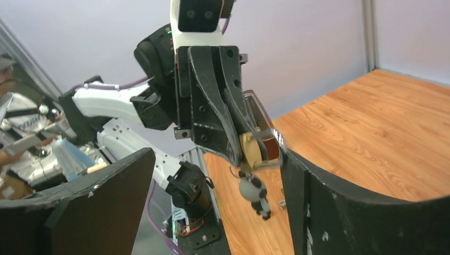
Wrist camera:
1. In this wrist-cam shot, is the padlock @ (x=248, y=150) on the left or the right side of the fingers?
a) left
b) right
b) right
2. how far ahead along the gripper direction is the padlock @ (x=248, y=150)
1.6 cm
